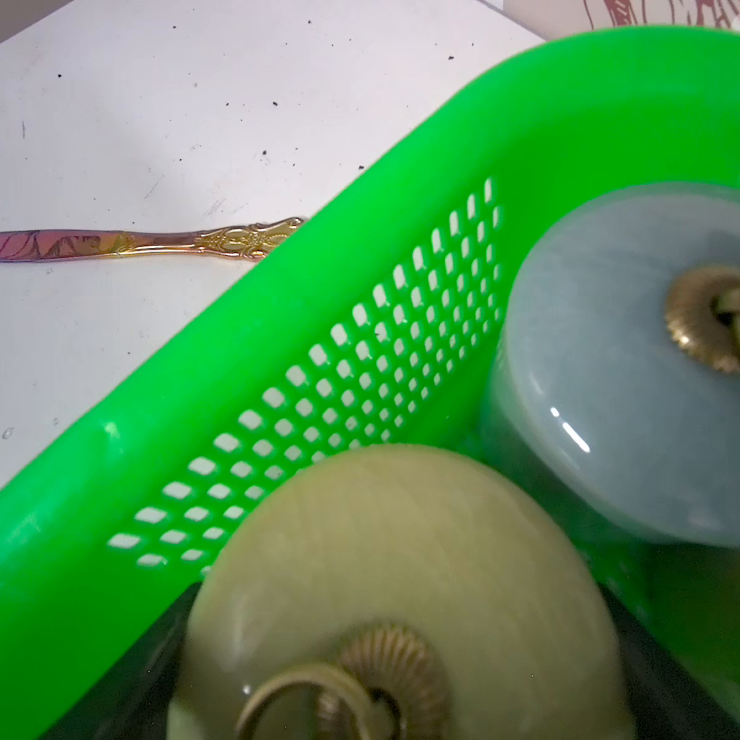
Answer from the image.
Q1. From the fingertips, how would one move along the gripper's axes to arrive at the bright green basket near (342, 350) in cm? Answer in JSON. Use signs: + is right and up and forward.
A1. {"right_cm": -1.4, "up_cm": 4.2, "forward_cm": 3.7}

